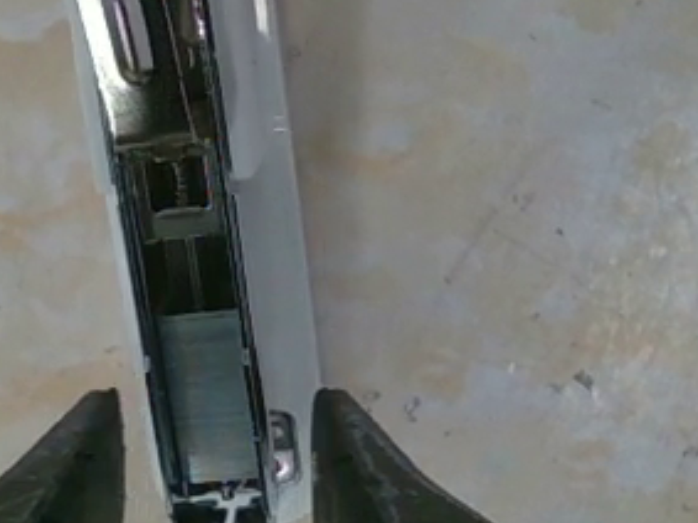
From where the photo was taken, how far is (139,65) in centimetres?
12.8

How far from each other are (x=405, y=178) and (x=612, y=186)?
32mm

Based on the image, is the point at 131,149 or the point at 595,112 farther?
the point at 595,112

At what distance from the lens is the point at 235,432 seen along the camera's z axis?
0.153 meters

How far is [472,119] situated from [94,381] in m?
0.077

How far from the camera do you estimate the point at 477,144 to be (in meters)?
0.168

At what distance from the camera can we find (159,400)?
15.0 cm

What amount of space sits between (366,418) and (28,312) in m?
0.074

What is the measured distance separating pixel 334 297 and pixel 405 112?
0.106 feet

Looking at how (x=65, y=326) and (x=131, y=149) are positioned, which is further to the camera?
(x=65, y=326)

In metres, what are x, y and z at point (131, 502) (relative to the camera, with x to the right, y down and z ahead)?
(-0.039, 0.043, 0.187)

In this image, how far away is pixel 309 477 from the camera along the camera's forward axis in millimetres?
169

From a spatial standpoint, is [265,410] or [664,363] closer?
[265,410]

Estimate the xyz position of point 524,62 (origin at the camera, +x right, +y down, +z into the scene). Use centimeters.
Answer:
(2.6, -3.0, 16.5)

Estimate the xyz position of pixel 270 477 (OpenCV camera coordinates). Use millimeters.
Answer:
(-12, 32, 158)

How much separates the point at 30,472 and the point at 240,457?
5.1cm

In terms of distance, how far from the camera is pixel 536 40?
164 mm

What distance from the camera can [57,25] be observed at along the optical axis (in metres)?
0.164

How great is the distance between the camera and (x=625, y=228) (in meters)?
0.172

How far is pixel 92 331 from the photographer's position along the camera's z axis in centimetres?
17.8

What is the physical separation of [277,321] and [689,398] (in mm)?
70
